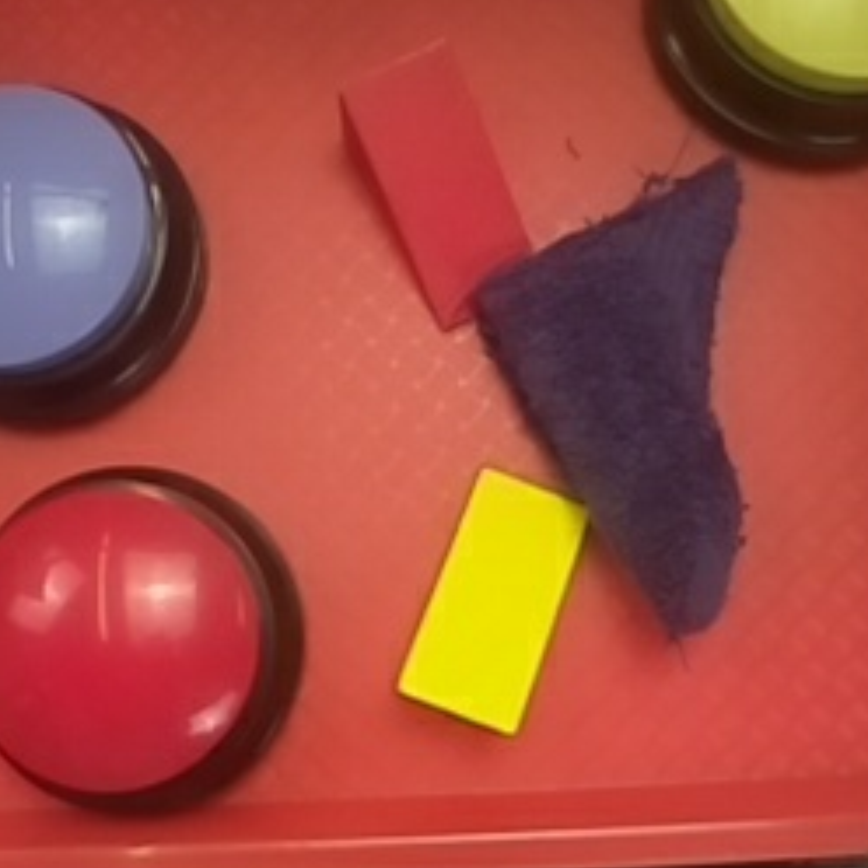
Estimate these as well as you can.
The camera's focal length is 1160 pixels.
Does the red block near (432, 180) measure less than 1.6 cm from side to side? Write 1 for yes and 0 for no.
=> 0
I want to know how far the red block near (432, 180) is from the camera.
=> About 288 mm.
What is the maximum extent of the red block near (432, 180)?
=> About 57 mm.
